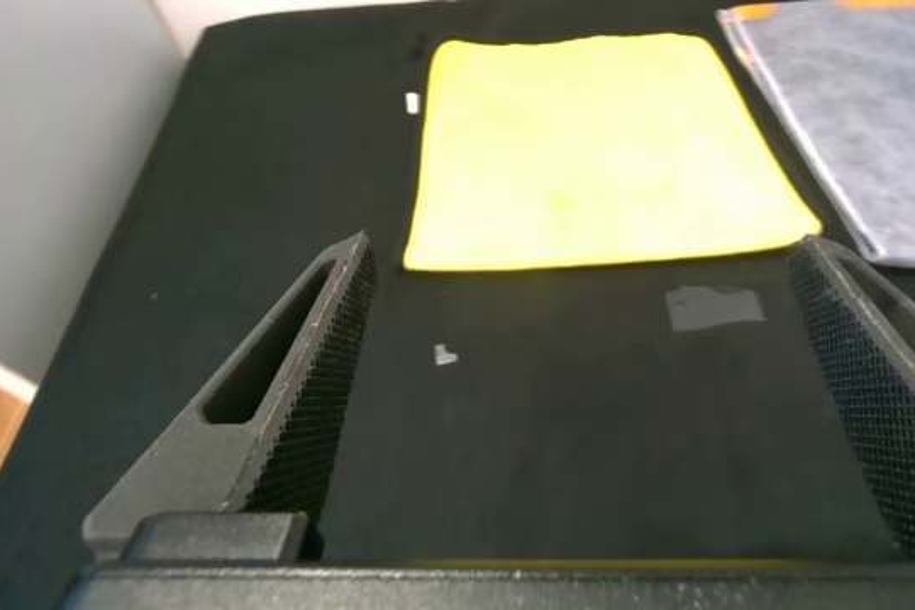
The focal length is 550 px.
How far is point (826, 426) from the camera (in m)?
0.304
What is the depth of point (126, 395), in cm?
33.0
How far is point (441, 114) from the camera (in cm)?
48.1
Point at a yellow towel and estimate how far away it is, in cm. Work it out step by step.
Position in the image: (598, 151)
Edges: (420, 157), (767, 146)
Size in the image = √((767 - 420)² + (157 - 146)²) = 347 px
Actual size ≈ 28.5 cm
Depth = focal length · actual size / size in the image = 550 · 28.5 / 347 = 45.2 cm
